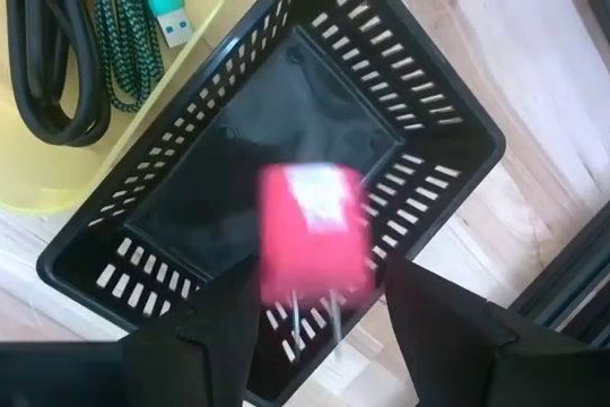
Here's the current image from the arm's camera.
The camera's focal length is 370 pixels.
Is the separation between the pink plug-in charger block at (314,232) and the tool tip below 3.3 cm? yes
